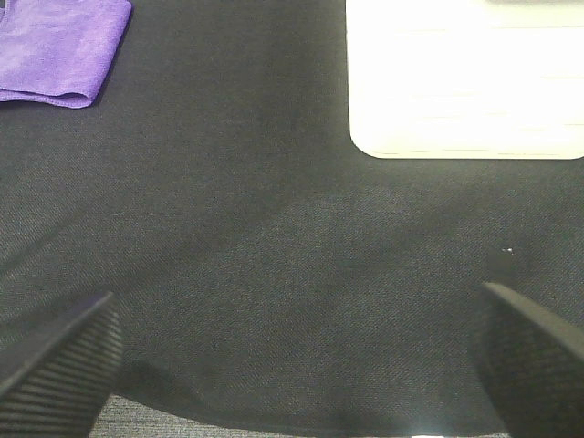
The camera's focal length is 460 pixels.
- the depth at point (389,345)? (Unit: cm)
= 32.6
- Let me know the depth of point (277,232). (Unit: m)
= 0.379
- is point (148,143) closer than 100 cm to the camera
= yes
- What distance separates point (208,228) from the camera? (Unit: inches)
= 15.1
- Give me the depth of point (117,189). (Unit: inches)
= 16.1
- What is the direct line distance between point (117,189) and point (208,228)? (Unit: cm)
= 9.5
